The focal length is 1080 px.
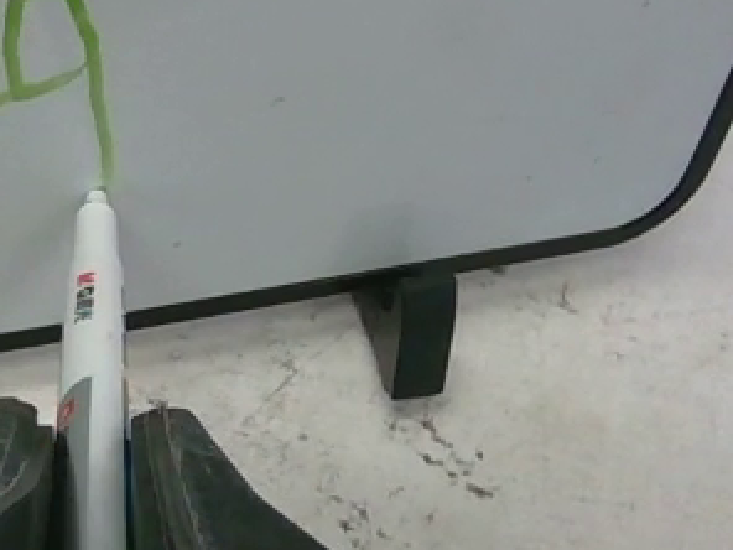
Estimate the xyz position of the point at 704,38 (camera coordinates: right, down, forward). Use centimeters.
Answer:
(6.2, -4.5, 22.6)

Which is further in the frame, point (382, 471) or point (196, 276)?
point (382, 471)

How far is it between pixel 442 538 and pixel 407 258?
62mm

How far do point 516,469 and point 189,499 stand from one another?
0.167m

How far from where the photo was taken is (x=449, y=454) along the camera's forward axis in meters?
0.257

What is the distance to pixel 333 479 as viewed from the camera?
0.247m

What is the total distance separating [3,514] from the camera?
9.2cm

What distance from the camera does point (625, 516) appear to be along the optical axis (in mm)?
260

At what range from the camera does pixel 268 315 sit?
0.261 m

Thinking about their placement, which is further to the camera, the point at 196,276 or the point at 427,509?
the point at 427,509

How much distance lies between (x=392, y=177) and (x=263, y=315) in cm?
5.4

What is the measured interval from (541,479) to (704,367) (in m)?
0.053

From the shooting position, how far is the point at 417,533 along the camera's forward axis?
9.68 inches

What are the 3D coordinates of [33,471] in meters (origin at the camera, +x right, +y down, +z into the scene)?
(-0.034, 0.020, 0.107)

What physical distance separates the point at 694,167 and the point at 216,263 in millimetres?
104

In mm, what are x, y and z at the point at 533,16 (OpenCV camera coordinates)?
(29, -47, 209)

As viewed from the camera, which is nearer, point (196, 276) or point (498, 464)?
point (196, 276)

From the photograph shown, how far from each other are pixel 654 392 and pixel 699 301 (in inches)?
1.15

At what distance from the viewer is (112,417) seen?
0.441ft

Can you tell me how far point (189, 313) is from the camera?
241 mm

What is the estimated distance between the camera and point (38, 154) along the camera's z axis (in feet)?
0.638
